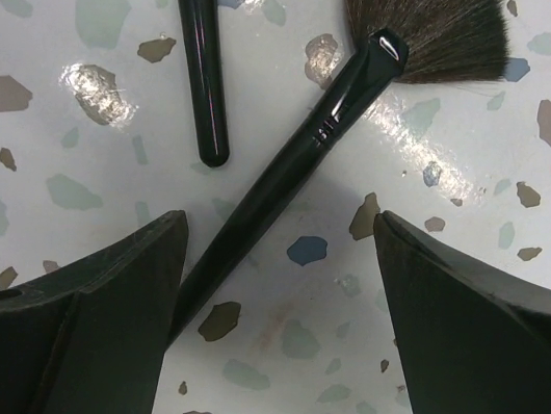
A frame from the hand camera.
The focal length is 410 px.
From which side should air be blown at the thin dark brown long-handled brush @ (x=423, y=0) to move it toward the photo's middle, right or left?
right
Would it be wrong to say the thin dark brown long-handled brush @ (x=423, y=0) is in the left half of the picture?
yes
